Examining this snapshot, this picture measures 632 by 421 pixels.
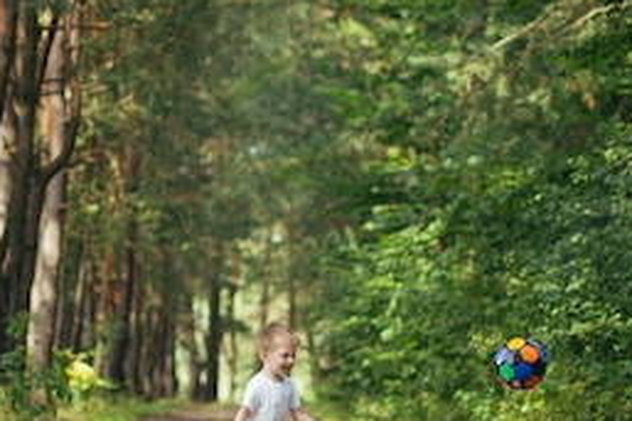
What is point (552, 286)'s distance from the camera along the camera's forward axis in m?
21.7

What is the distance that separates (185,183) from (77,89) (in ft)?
46.1

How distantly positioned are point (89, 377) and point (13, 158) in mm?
7777

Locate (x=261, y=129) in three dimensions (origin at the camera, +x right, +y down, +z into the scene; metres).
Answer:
(-1.41, -2.10, 45.07)

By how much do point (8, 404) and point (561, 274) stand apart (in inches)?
323

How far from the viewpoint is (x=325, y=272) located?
42.8 meters

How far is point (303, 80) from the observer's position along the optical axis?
4540 cm

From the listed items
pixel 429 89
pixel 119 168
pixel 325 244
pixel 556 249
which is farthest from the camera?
pixel 325 244

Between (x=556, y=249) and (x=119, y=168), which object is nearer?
(x=556, y=249)

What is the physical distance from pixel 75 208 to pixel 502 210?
15412 mm

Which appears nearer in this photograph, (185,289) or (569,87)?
(569,87)

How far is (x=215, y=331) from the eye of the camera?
228 feet

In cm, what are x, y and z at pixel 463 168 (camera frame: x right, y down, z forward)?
(218, -62, 2593)

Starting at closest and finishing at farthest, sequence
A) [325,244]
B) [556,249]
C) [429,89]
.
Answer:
[556,249] → [429,89] → [325,244]

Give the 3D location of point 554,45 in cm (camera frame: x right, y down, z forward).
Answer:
(293, -202, 2167)

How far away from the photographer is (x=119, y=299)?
53265 millimetres

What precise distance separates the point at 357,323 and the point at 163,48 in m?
8.49

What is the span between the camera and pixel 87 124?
112 ft

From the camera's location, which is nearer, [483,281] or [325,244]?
[483,281]

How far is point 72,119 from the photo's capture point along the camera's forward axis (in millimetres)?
29276

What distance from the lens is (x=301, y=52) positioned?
44.7 meters

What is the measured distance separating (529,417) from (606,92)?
4.62 metres

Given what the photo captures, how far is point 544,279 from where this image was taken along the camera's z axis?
22853 mm
